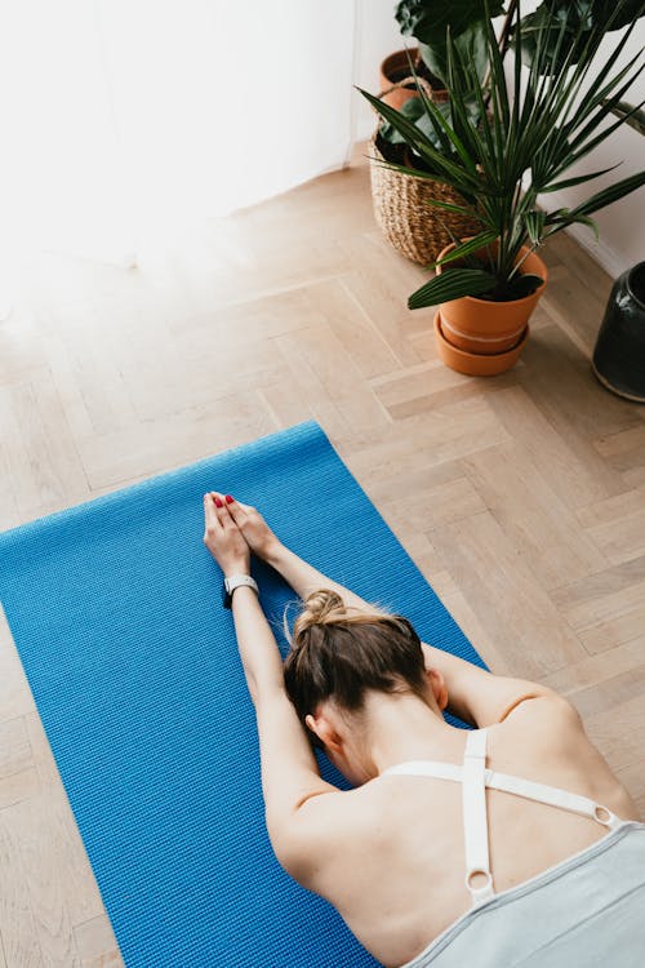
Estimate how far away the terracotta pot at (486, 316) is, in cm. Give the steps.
Edges: (444, 337), (545, 268)
Actual span ≈ 32.1 cm
Span in the image = sqrt((545 - 444)^2 + (337 - 268)^2) = 122 px
Focal length ≈ 870 px
Depth = focal length * actual span / span in the image = 870 * 32.1 / 122 = 228.9 cm
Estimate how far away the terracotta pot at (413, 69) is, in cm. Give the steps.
Edges: (379, 93), (445, 93)
Actual span ≈ 20.8 cm
Span in the image = 445 - 379 = 66 px
Depth = focal length * actual span / span in the image = 870 * 20.8 / 66 = 274.2 cm
